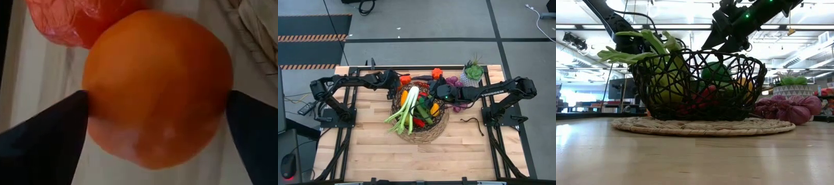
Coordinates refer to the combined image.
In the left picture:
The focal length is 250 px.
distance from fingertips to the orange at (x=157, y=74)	22 mm.
